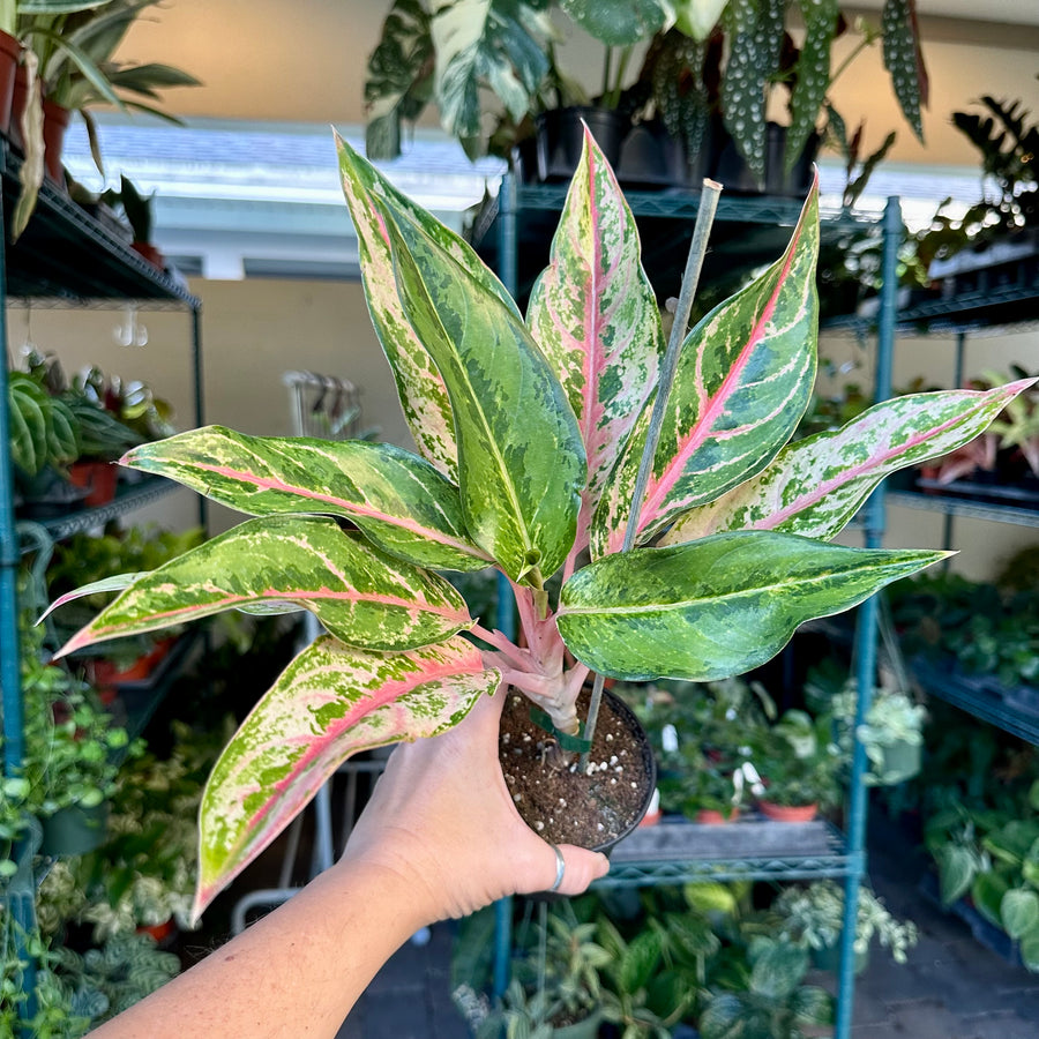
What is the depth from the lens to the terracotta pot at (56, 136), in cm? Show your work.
Edges: (57, 104), (57, 184)
Actual size parallel to the image plane: about 13.3 cm
Size in the image = 184 - 104 = 80 px
Focal length: about 700 px
Distance = focal length * actual size / size in the image = 700 * 13.3 / 80 = 116.4 cm
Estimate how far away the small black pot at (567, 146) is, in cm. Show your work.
Edges: (536, 131), (627, 131)
Actual size parallel to the image plane: about 15.9 cm
Size in the image = 627 - 536 = 91 px
Distance = focal length * actual size / size in the image = 700 * 15.9 / 91 = 122.3 cm
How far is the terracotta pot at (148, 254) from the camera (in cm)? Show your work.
Edges: (132, 243), (164, 268)
Actual size parallel to the image plane: about 10.4 cm
Size in the image = sqrt((164 - 132)^2 + (268 - 243)^2) = 41 px
Distance = focal length * actual size / size in the image = 700 * 10.4 / 41 = 177.6 cm
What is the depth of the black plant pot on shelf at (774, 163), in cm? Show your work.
Edges: (716, 160), (815, 160)
Actual size parallel to the image plane: about 18.1 cm
Size in the image = 815 - 716 = 99 px
Distance = focal length * actual size / size in the image = 700 * 18.1 / 99 = 128.0 cm
